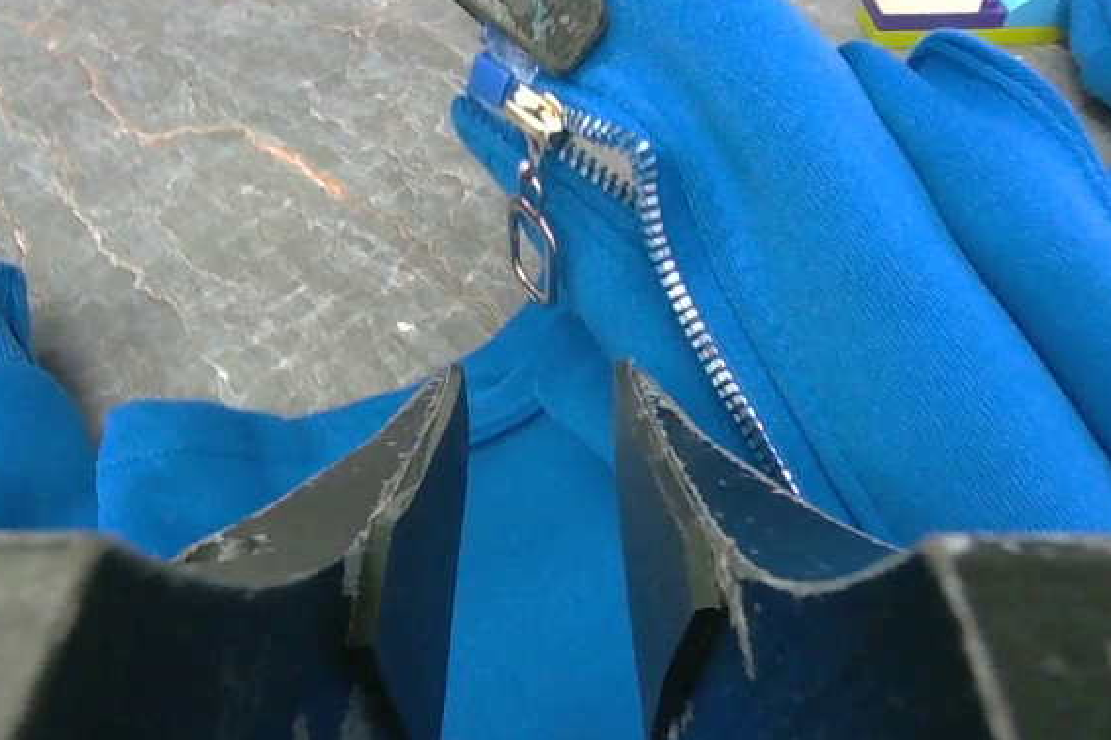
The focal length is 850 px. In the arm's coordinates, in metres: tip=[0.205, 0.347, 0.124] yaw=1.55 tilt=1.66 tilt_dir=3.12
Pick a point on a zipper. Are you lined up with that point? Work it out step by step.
Zipper: pixel (603, 150)
Where the gripper would land if lowered vertically: (539, 629)
Gap right in the image ≈ 0.009 m
Gap up in the image ≈ 0.025 m
Image right, in the arm's axes = (cos(yaw), sin(yaw)) = (cos(1.55), sin(1.55)) = (0.021, 1.000)
Image up, in the arm's axes = (-sin(yaw), cos(yaw)) = (-1.000, 0.021)
Move = gap right × image right + gap up × image up = 0.009 × (0.021, 1.000) + 0.025 × (-1.000, 0.021) = (-0.025, 0.010) m
Target = tip + move = (0.205, 0.347) + (-0.025, 0.010) = (0.180, 0.357) m
Length of the move = √((-0.025)² + 0.010²) = 0.027 m
Lined up (within 0.02 m)? 0.027 ≥ 0.02, so no
